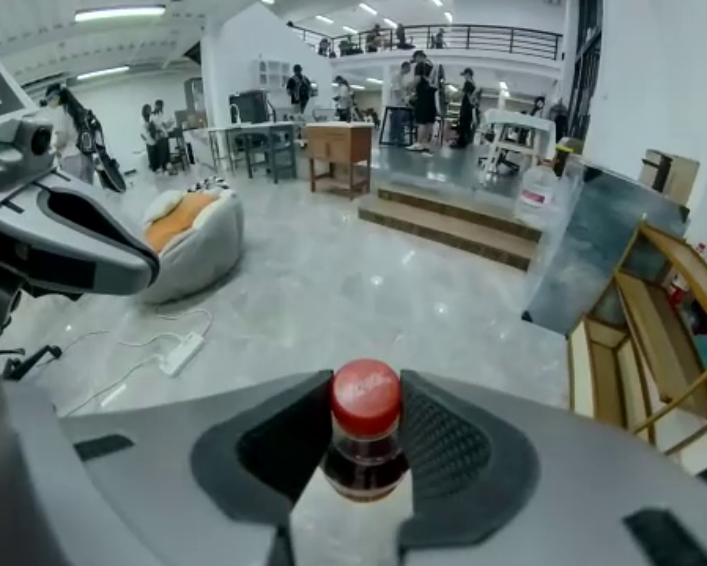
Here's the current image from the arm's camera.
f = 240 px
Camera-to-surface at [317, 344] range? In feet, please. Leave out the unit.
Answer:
3.5
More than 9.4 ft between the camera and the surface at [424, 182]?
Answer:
no
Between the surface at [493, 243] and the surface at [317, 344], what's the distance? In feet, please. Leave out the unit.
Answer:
4.7
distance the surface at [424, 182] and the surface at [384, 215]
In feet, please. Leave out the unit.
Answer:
2.4
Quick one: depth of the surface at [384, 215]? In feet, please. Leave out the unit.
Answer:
6.4
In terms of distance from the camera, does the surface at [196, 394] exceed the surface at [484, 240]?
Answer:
no
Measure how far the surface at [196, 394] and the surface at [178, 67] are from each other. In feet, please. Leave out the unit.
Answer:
22.0
